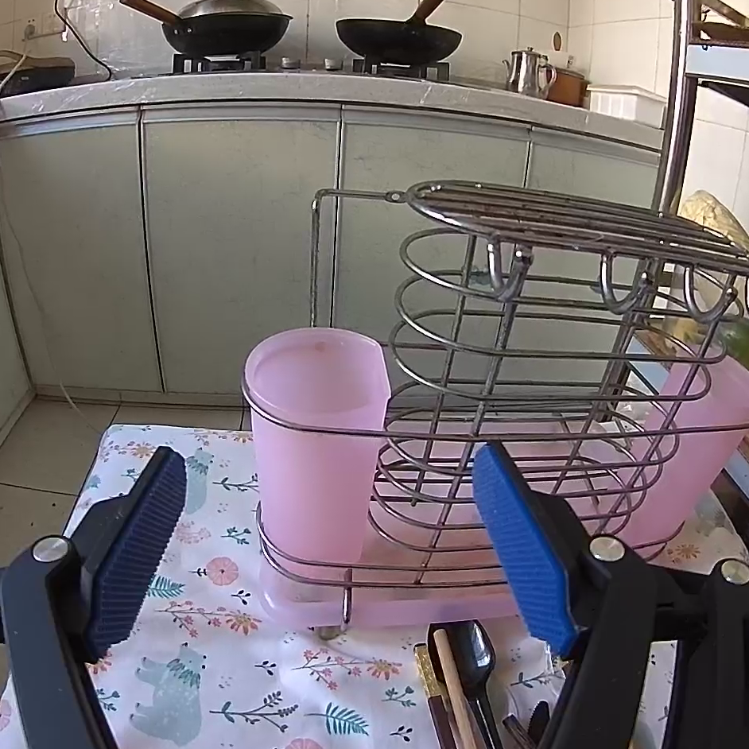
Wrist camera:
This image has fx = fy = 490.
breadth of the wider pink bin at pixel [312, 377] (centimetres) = 5.3
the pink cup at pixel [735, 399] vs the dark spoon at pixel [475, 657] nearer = pink cup
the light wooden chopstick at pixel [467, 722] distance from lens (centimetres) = 17.7
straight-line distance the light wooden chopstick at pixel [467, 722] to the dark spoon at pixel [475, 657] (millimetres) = 41
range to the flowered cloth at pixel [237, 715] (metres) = 0.191
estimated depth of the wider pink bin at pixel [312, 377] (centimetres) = 20.1
